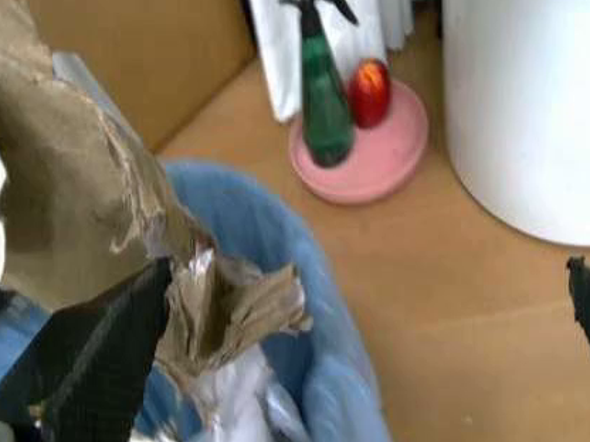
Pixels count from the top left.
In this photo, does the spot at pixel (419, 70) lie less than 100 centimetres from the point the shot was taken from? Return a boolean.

True

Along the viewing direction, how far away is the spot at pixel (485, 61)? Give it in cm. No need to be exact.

Approximately 50 centimetres

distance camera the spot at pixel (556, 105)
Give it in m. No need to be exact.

Approximately 0.45 metres

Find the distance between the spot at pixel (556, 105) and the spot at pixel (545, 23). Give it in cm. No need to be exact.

Approximately 7 centimetres

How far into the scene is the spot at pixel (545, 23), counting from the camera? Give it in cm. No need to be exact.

Approximately 42 centimetres

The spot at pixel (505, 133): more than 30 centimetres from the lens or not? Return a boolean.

True

